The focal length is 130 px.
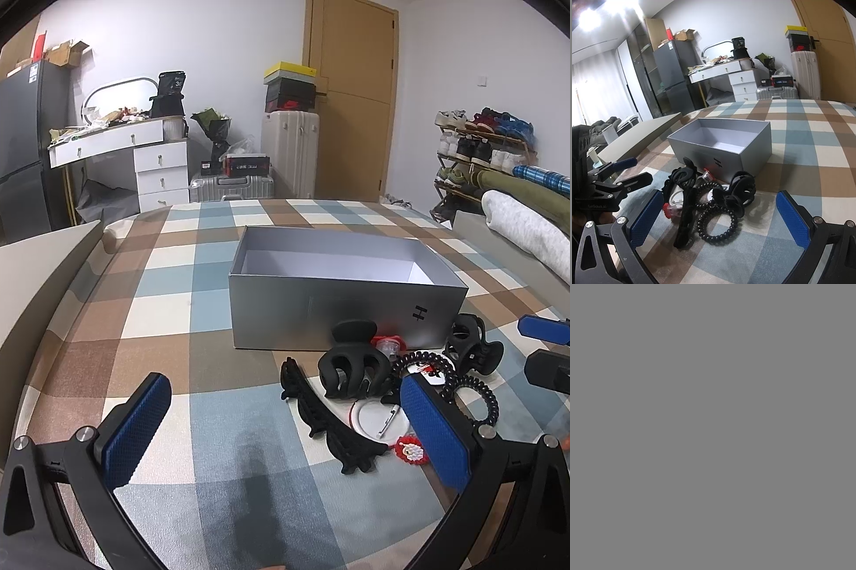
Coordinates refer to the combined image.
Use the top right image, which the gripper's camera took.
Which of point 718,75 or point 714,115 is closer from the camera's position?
point 714,115

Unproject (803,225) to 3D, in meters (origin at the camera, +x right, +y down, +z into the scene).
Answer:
(0.052, 0.048, 0.054)

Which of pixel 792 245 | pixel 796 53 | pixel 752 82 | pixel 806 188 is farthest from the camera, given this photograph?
pixel 752 82

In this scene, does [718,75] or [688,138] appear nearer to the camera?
[688,138]

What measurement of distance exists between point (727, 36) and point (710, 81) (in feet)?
2.91

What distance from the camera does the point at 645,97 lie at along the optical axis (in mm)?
2623

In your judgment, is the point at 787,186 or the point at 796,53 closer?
the point at 787,186

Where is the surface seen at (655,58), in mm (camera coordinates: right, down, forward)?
(-1016, -1458, 1848)

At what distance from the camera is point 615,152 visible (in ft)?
1.34

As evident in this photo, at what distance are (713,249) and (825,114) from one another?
1.475 ft

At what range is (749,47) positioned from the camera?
1.61 m

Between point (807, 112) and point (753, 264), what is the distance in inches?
17.06

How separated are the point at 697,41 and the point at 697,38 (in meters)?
0.07

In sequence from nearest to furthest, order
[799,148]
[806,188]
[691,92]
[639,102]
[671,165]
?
[806,188] < [799,148] < [671,165] < [691,92] < [639,102]

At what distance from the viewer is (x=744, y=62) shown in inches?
58.42

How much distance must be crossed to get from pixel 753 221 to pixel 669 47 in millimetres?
2334

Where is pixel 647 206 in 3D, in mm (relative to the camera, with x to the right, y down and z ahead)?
(-49, 45, 80)

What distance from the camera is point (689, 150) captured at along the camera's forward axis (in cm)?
22.8

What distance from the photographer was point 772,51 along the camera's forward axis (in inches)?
58.60

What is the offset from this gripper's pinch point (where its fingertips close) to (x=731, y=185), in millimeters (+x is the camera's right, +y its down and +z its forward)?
(12, 3, 17)

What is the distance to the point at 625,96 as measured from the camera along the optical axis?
2731 mm

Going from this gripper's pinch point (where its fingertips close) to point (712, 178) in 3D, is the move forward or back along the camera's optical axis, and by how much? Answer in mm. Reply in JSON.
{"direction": "forward", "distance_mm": 78}

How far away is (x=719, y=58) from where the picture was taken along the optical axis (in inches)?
65.22

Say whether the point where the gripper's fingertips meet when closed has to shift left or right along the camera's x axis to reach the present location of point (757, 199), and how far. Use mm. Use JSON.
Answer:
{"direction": "right", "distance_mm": 50}

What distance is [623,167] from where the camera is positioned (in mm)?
220

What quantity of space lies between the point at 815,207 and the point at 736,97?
5.989ft

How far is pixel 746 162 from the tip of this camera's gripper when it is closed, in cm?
5.6
